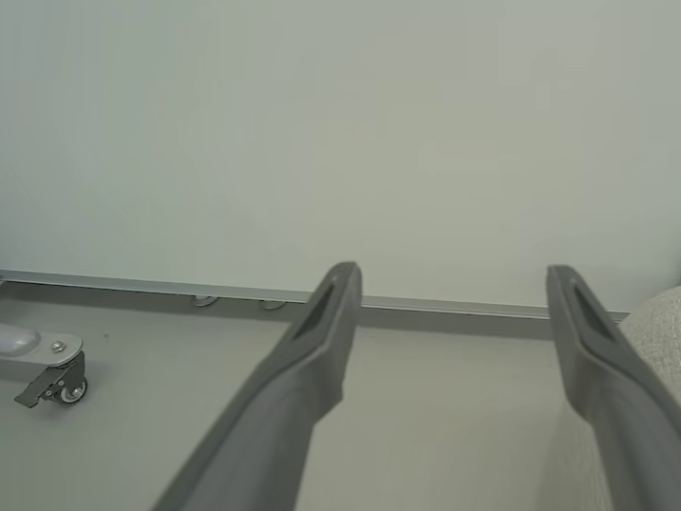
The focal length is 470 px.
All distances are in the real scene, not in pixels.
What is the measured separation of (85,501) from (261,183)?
0.374m

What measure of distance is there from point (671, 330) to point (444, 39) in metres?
0.309

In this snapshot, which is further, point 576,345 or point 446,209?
point 446,209

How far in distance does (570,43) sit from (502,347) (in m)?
0.389

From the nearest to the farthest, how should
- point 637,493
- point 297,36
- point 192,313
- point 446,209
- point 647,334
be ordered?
point 637,493 → point 647,334 → point 297,36 → point 446,209 → point 192,313

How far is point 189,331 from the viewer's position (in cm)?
71.4

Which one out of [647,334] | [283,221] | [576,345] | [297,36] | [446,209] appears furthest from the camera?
[283,221]

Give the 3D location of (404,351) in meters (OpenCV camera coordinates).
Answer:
(0.086, 0.129, 0.621)

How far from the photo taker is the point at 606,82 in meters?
0.376

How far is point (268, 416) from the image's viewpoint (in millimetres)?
75

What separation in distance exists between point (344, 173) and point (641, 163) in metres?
0.306

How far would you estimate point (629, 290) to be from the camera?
496mm

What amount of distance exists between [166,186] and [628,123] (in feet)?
1.653

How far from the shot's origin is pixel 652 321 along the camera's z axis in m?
0.222

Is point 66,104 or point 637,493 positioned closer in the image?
point 637,493

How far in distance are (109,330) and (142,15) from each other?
1.494 ft

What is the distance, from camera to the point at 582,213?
0.456m

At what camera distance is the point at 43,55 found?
0.516 metres

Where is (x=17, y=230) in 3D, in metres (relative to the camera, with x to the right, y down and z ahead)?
(-0.416, -0.034, 0.689)

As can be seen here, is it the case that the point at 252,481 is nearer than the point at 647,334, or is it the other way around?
the point at 252,481

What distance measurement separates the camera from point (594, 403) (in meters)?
0.075

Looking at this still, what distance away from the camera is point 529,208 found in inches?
18.53

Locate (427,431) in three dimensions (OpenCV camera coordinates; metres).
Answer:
(0.100, 0.201, 0.525)
